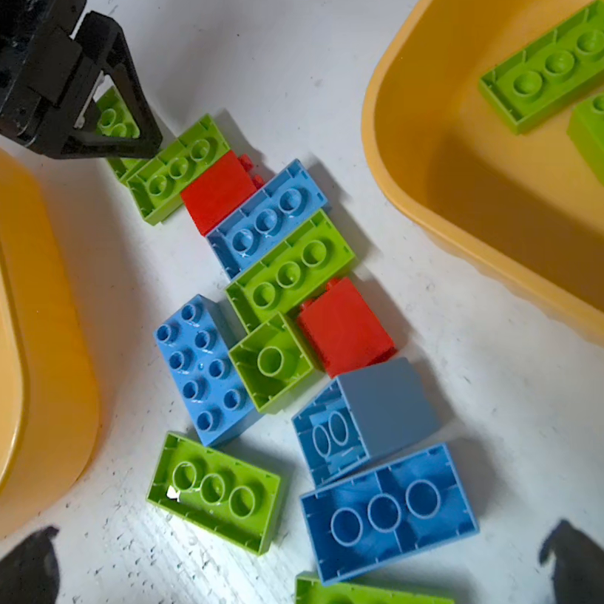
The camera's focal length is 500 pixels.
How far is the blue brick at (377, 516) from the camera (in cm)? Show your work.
Real span ≈ 6.3 cm
Edges: (311, 540), (461, 487)
Apparent span = sqrt((461 - 311)^2 + (540 - 487)^2) = 159 px
Distance from the camera = focal length * real span / apparent span = 500 * 6.3 / 159 = 19.8 cm
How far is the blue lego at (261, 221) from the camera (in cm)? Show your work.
Real span ≈ 6.4 cm
Edges: (217, 256), (313, 181)
Apparent span = sqrt((313 - 217)^2 + (256 - 181)^2) = 122 px
Distance from the camera = focal length * real span / apparent span = 500 * 6.4 / 122 = 26.2 cm
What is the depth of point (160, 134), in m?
0.287
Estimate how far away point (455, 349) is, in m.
0.223
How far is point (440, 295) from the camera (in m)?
0.232
